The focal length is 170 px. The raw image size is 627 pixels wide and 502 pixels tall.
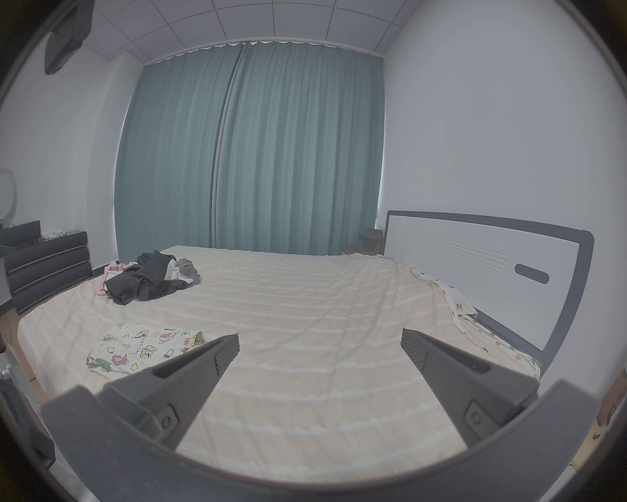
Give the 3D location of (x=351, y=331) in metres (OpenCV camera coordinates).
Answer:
(0.124, 0.263, 0.531)

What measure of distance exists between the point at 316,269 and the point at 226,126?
5.603ft

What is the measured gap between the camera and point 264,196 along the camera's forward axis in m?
1.68

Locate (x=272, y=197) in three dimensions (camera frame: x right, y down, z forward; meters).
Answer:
(-0.420, -0.536, 1.692)

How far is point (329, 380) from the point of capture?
333 mm

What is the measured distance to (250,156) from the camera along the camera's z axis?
61.84 inches

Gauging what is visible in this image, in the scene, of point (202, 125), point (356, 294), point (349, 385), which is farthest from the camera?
point (202, 125)

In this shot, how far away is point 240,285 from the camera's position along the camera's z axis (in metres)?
0.81

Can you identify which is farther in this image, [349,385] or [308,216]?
[308,216]

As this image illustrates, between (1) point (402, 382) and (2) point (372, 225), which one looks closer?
(1) point (402, 382)

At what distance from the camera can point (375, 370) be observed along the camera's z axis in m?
0.38

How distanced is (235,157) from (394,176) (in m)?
1.58

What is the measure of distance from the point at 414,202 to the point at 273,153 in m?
1.37

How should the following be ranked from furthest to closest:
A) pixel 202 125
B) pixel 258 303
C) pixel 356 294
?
1. pixel 202 125
2. pixel 356 294
3. pixel 258 303

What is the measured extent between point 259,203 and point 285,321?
4.623 ft

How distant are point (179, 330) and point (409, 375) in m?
0.67

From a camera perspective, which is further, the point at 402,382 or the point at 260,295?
the point at 260,295

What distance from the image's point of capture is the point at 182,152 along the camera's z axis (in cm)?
146.6

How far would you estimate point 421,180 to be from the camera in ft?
3.56

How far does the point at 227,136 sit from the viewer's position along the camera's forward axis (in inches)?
58.28

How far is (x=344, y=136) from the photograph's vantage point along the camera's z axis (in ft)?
5.32

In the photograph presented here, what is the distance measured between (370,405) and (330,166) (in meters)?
1.83

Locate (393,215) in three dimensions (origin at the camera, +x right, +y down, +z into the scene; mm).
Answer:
(714, -319, 1458)
